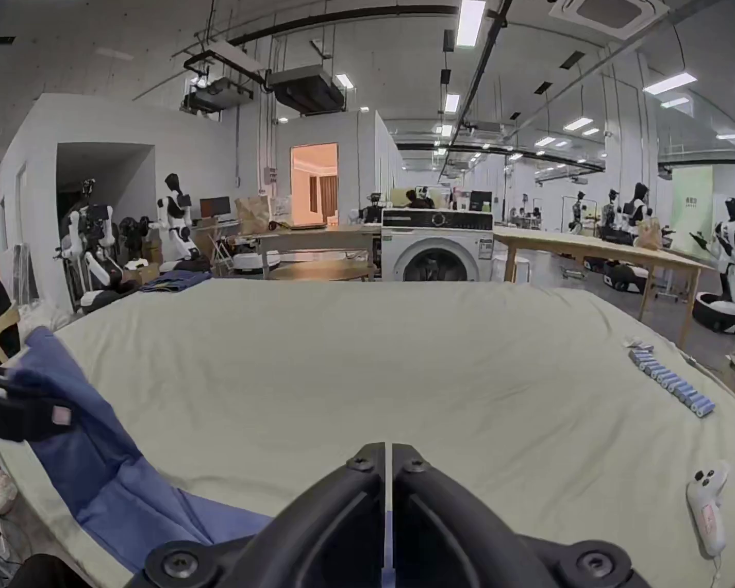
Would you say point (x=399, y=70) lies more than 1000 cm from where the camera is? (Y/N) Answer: N.
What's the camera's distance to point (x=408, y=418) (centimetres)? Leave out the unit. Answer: 37.4
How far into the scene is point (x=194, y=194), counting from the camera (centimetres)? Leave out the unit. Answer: 484.2
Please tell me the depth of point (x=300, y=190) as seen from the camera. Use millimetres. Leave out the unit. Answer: 6799
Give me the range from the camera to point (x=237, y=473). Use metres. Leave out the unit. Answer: 0.277
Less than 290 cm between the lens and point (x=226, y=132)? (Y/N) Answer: N.
